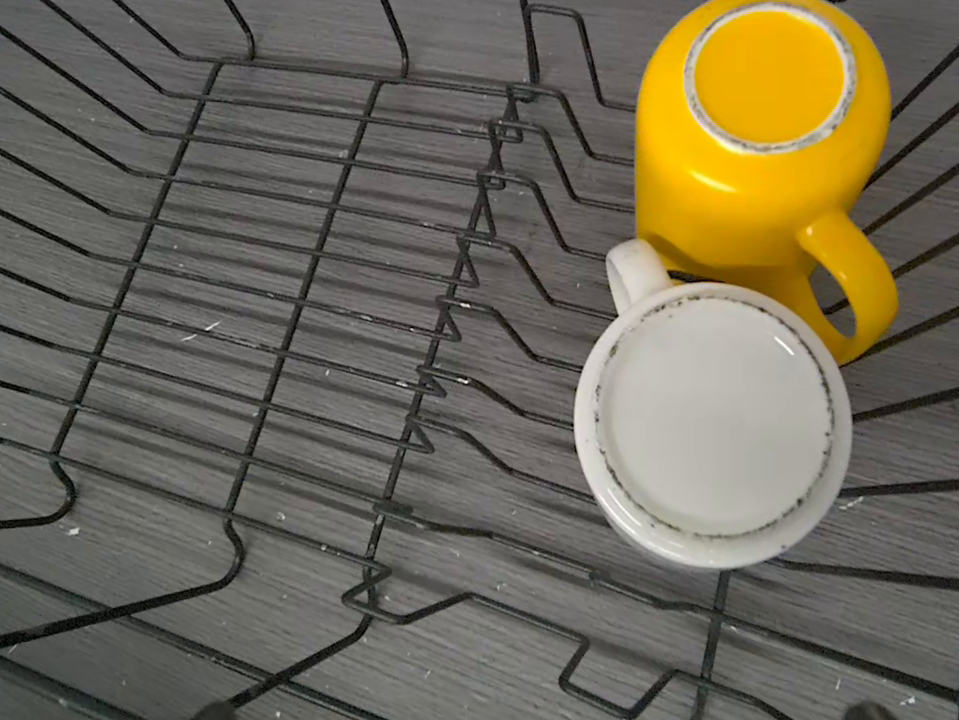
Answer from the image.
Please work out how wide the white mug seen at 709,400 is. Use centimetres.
8.1cm

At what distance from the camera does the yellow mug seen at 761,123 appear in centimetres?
20.3cm

